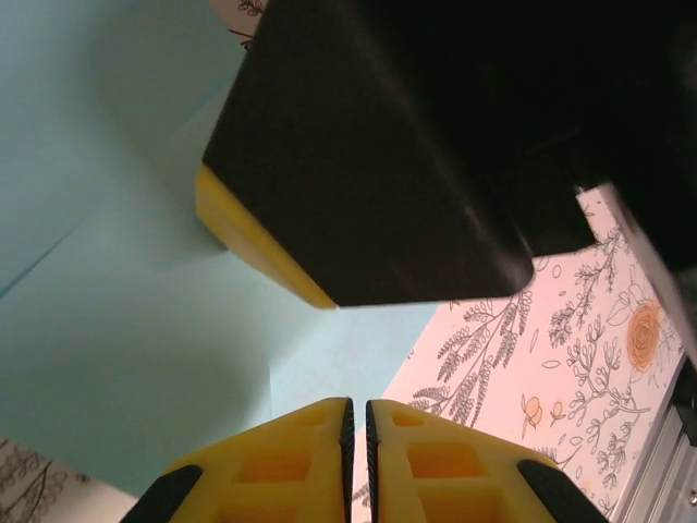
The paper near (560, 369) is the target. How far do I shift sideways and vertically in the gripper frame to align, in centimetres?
Right 9.4 centimeters and down 5.8 centimeters.
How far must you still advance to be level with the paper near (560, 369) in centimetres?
Roughly 8.5 centimeters.
